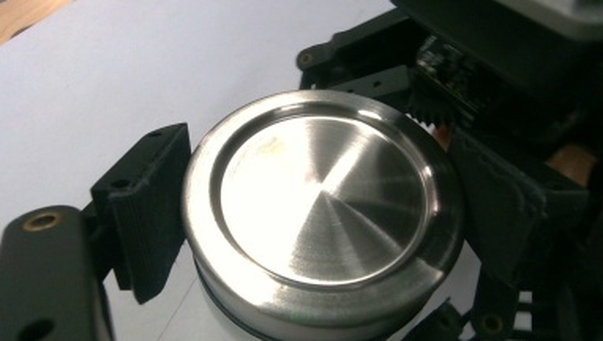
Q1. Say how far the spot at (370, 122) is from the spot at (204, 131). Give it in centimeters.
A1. Around 21.1 centimeters

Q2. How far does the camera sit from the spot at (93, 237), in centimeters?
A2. Around 7.1 centimeters

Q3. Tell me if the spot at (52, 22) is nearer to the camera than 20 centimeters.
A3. Nope

